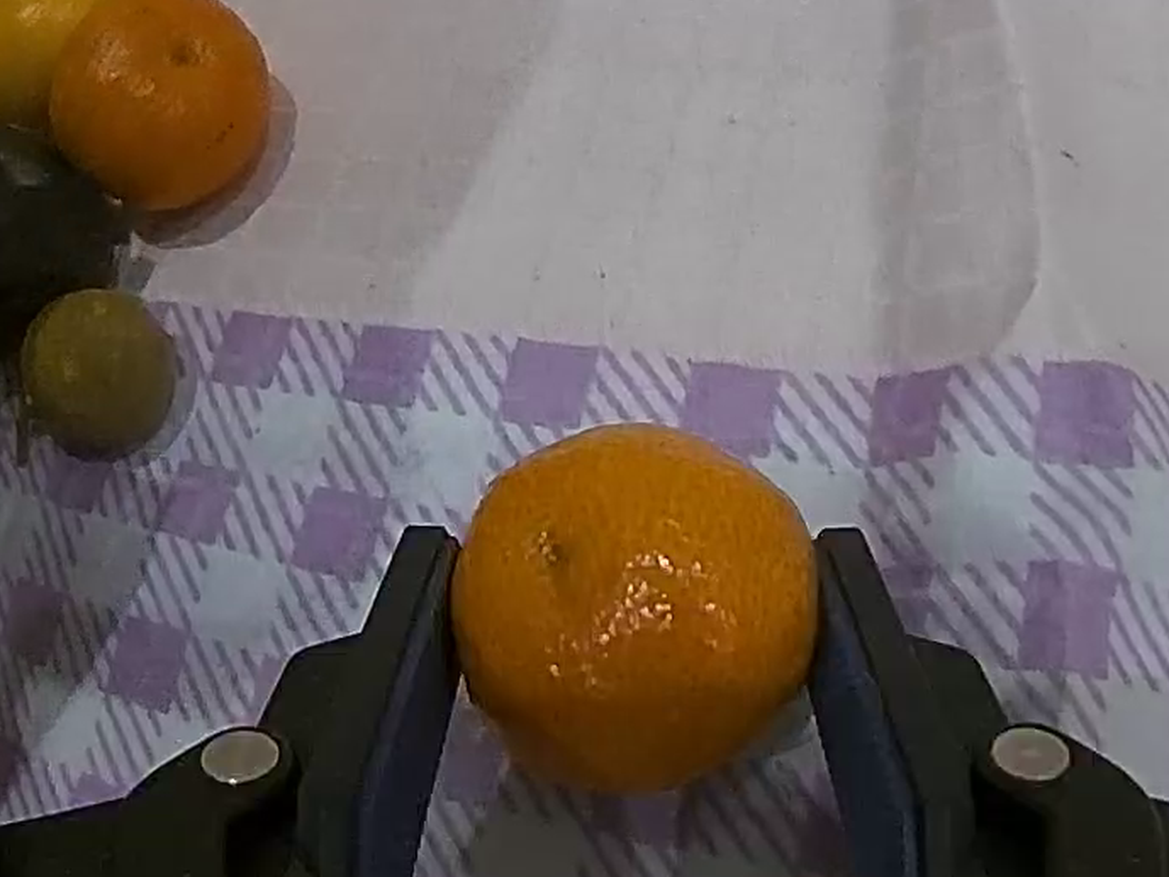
Operator: What's the depth to the small brownish-green fruit seen at (102, 374) (centimetres)? Digits only.
Robot: 14.0
Operator: Before the grasp: does the orange seen at (630, 604) fit within a 2 centimeters grip aperture?
Robot: No
Operator: The orange seen at (630, 604) is how far from the small brownish-green fruit seen at (102, 374) (centimetres)? Digits only.
Robot: 9.1
